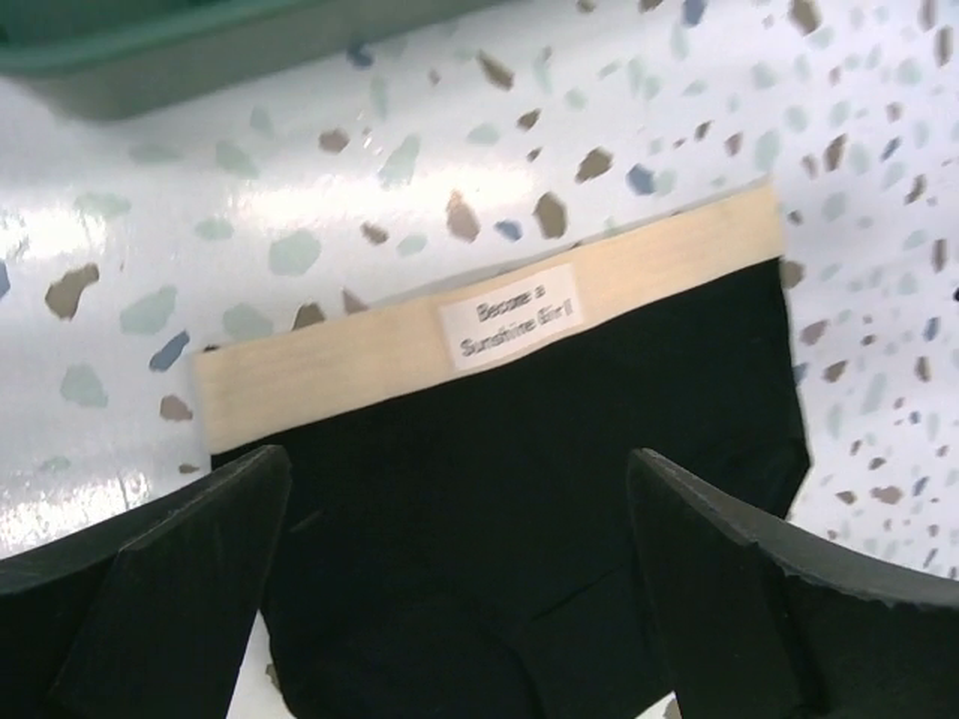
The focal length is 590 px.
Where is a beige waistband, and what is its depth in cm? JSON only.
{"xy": [261, 388], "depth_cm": 21.1}
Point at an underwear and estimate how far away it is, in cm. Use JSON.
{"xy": [454, 577], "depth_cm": 24.7}
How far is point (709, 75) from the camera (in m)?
0.271
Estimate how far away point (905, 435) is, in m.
0.368
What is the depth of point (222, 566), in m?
0.110
